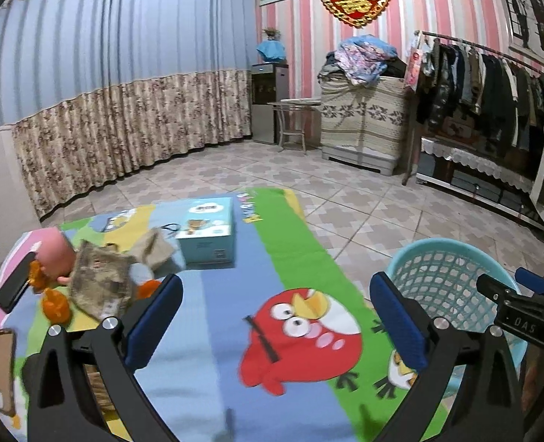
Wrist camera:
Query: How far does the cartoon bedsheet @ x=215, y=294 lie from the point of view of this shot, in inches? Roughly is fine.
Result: Its depth is about 10 in.
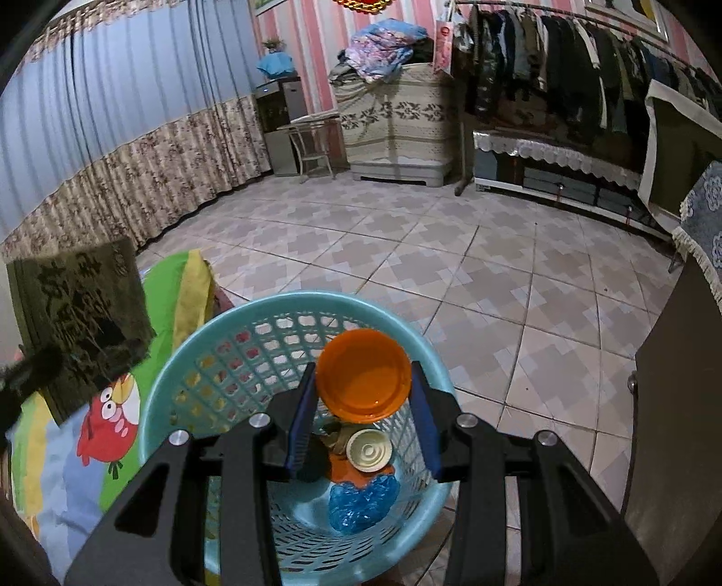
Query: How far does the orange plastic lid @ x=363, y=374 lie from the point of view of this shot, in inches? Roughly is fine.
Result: Its depth is about 5 in.
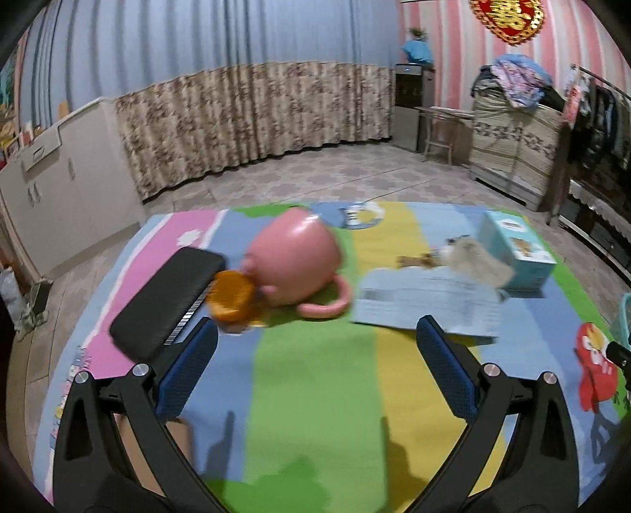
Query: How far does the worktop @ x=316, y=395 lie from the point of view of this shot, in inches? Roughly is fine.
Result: Its depth is about 6 in.
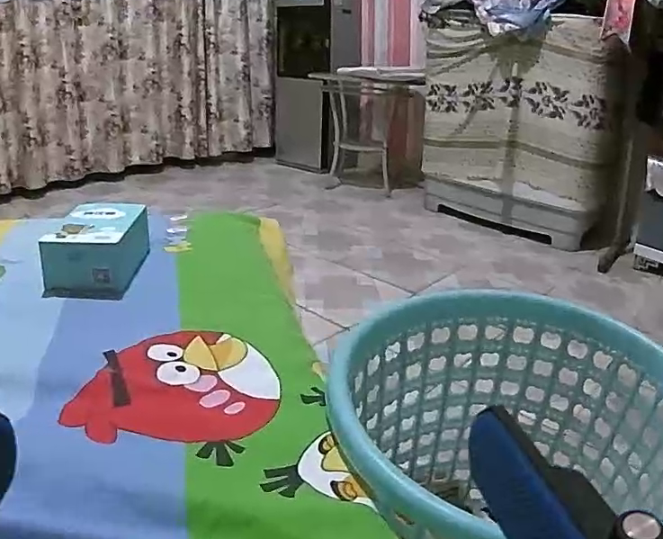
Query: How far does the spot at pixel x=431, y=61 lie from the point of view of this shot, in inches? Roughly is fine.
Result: Its depth is about 85 in.
